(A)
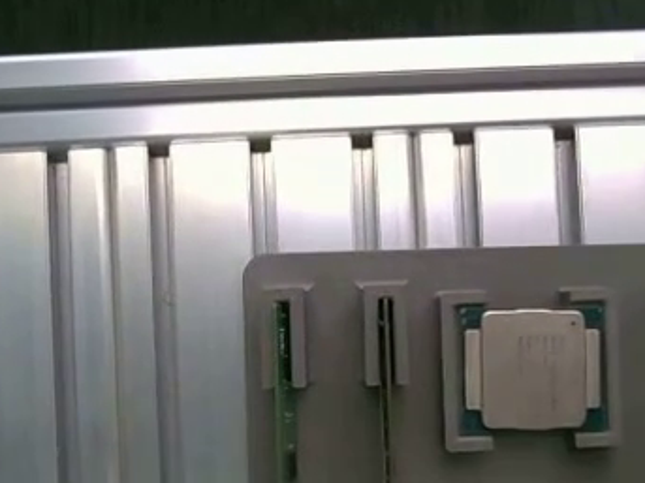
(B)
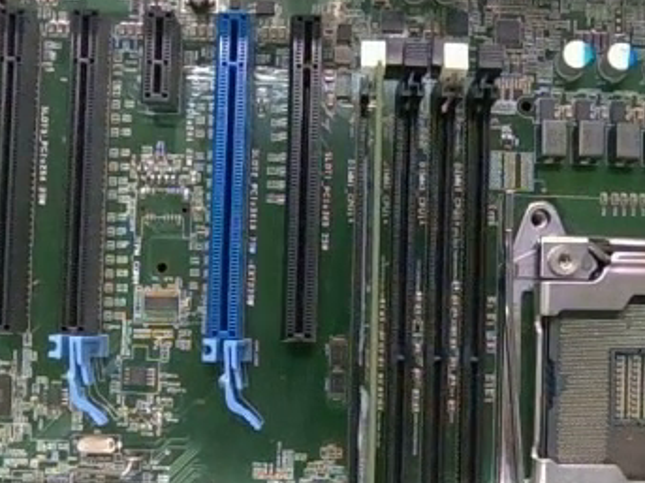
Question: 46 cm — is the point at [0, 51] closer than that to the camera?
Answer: Yes.

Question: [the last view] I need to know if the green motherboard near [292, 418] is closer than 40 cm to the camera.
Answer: Yes.

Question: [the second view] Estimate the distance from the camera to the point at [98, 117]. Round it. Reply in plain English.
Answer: The point at [98, 117] sits about 22 cm away.

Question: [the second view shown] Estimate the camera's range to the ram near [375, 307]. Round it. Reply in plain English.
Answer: 21 cm from the camera.

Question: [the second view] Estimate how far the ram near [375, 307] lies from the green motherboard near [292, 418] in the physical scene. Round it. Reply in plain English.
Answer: I'd say 4 cm.

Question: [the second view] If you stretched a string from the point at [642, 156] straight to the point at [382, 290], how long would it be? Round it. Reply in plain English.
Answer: They're about 8 cm apart.

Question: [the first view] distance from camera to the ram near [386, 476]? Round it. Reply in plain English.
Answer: Looks like 27 cm.

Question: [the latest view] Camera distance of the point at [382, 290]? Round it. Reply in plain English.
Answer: Close to 21 cm.

